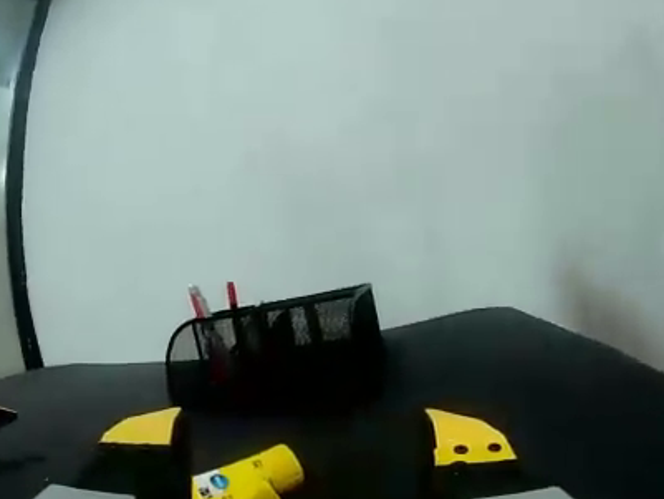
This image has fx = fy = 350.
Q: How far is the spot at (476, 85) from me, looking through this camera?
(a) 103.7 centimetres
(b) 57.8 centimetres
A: (b) 57.8 centimetres
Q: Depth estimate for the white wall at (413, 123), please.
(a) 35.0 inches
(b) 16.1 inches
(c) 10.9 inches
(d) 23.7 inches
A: (d) 23.7 inches
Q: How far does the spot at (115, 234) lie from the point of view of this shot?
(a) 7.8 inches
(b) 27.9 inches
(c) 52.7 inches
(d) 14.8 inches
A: (b) 27.9 inches
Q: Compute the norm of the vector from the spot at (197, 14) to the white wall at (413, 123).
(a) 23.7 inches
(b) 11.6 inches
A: (a) 23.7 inches
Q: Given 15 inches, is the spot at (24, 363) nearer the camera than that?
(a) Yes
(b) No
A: (b) No
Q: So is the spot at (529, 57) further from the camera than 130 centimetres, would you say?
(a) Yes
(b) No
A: (b) No
